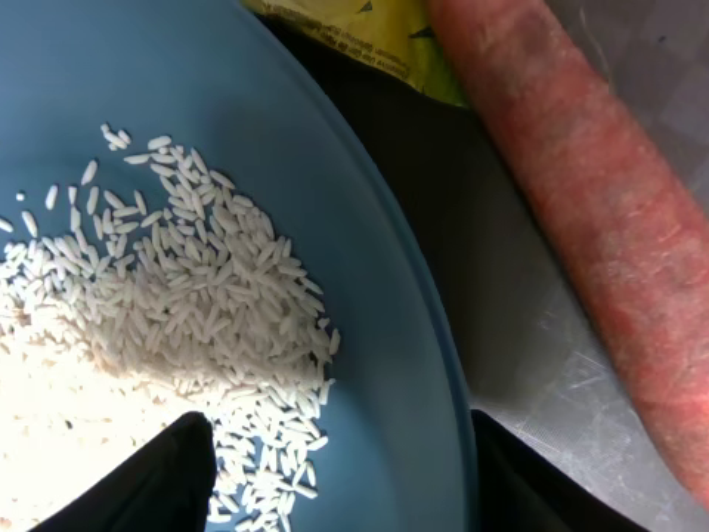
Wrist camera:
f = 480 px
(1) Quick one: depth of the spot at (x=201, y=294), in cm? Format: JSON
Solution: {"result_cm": 11.0}
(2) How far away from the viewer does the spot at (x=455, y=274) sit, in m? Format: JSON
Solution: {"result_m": 0.114}
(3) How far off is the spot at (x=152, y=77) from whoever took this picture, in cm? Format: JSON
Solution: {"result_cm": 10.0}
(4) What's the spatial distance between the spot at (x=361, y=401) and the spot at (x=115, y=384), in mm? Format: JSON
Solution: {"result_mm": 61}
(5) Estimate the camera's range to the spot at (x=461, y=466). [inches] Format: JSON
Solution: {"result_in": 3.2}
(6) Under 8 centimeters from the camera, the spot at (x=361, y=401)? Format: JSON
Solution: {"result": false}
